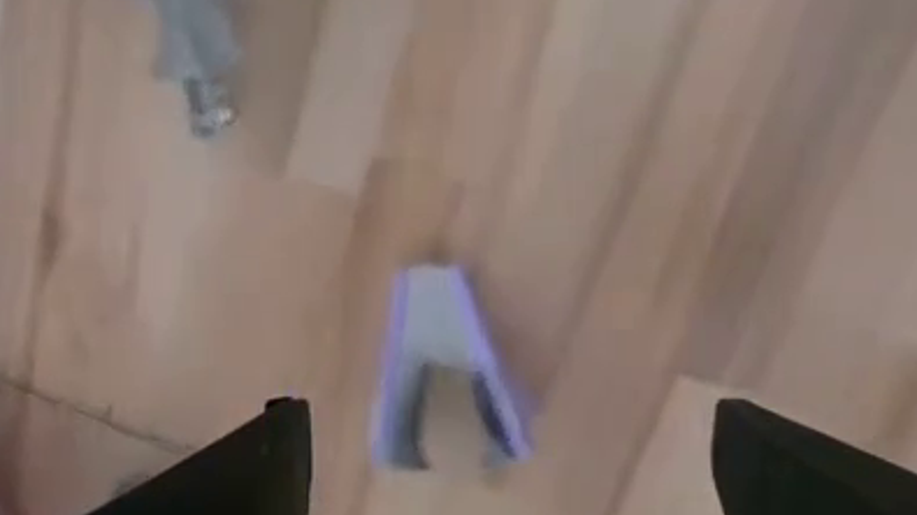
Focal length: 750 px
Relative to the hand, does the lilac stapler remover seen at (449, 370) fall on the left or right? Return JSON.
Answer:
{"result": "left"}
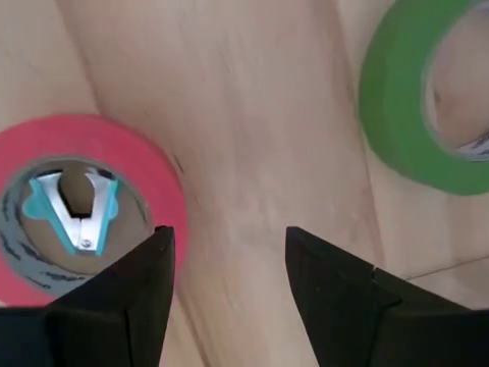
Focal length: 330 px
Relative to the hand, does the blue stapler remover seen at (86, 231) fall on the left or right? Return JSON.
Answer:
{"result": "left"}
